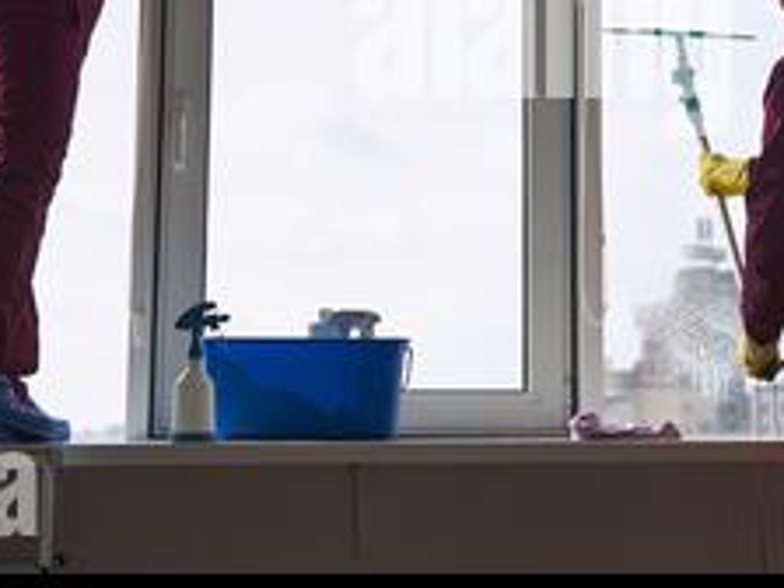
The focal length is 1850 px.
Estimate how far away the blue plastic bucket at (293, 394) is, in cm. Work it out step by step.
Edges: (211, 388), (405, 388)
True size: about 35.3 cm
Size in pixels = 405 - 211 = 194 px
Distance from the camera = focal length * true size / size in pixels = 1850 * 35.3 / 194 = 336.6 cm
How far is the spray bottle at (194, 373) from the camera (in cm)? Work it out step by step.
Edges: (205, 299), (186, 439)
True size: about 26.2 cm
Size in pixels = sqrt((205 - 186)^2 + (439 - 299)^2) = 141 px
Distance from the camera = focal length * true size / size in pixels = 1850 * 26.2 / 141 = 343.8 cm
